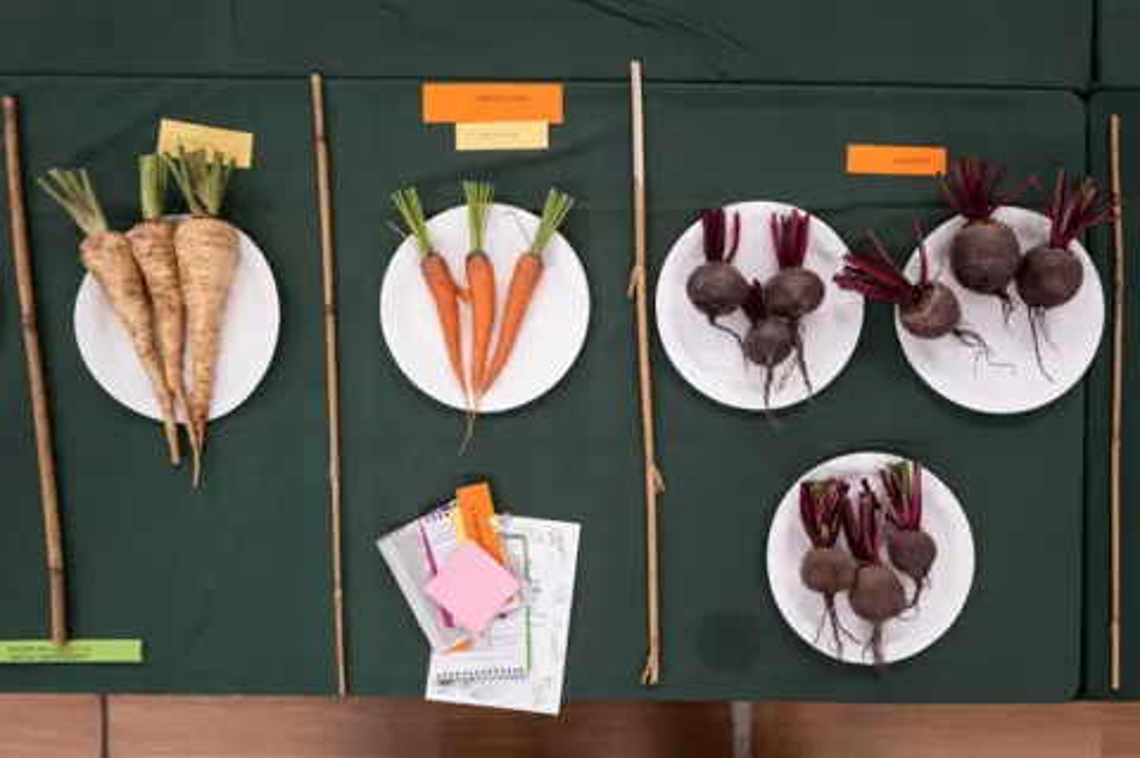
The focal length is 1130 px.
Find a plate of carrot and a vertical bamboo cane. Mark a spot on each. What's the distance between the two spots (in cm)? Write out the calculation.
Plate of carrot: at (483, 300), depth: about 124.3 cm
Vertical bamboo cane: at (644, 364), depth: about 126.2 cm
Difference in the image plane: about 19.2 cm
Depth difference = 126.2 - 124.3 = 1.9 cm
Total distance = sqrt(difference in the image plane^2 + depth difference^2) = sqrt(19.2^2 + 1.9^2) = 19.3 cm
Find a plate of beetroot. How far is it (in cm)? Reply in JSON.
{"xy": [870, 559], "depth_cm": 124.0}
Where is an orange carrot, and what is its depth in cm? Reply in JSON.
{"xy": [478, 288], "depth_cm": 124.3}
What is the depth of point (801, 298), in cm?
121.4
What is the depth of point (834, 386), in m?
1.28
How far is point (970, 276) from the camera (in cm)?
123.4
